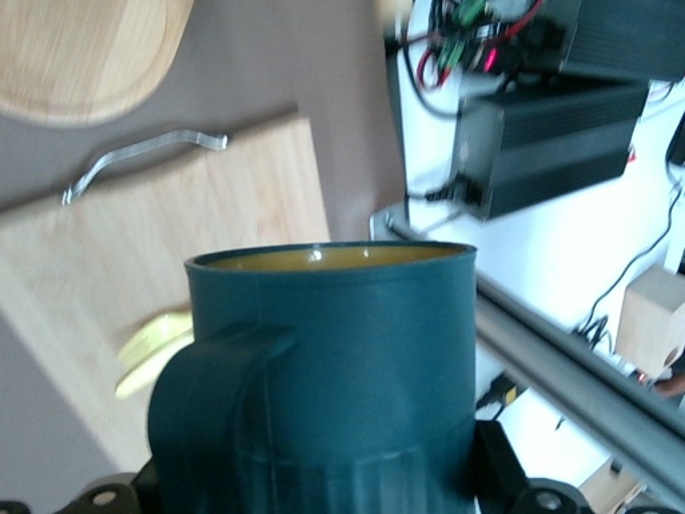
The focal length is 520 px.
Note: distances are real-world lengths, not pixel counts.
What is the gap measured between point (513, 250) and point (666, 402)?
1.337 feet

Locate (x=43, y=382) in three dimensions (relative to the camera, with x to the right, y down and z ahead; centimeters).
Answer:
(-22.4, 9.4, 39.9)

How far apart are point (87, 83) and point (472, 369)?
296 millimetres

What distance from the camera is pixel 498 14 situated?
1.520ft

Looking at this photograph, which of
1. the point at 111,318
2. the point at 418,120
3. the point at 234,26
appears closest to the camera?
the point at 234,26

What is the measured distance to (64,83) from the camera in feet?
1.019

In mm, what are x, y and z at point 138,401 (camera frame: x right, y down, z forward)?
(-167, 119, 434)

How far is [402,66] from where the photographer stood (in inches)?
17.57

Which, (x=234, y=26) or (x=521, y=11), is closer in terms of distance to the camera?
(x=234, y=26)

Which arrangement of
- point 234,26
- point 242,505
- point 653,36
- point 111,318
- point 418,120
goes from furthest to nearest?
point 653,36
point 418,120
point 111,318
point 234,26
point 242,505

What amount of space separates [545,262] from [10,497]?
2.178 feet

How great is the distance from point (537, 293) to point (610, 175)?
215 mm

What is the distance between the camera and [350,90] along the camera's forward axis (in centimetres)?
42.4

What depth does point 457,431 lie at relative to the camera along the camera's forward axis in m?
0.119

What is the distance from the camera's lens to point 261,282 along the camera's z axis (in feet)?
0.333

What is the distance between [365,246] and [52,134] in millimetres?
249

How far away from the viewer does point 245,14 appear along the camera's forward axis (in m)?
0.354

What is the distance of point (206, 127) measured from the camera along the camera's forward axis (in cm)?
37.5

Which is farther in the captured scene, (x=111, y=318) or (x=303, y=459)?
(x=111, y=318)

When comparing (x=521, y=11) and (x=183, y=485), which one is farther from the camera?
(x=521, y=11)

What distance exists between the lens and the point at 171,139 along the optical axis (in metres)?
0.363

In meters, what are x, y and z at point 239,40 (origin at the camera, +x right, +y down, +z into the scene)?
(-0.070, -0.149, 0.361)

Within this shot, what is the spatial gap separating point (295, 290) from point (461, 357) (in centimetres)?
4.4
